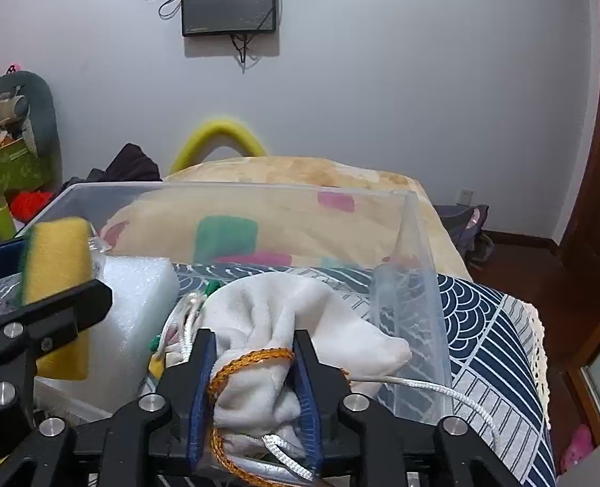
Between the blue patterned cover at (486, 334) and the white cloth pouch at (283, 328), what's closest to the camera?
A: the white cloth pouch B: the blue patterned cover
A

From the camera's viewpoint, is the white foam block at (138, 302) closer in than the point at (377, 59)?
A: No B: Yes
B

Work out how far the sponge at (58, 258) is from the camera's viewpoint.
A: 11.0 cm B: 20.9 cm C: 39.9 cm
A

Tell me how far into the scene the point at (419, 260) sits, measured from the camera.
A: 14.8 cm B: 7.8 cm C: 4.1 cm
A

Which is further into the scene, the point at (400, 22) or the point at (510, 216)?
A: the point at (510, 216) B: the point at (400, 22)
A

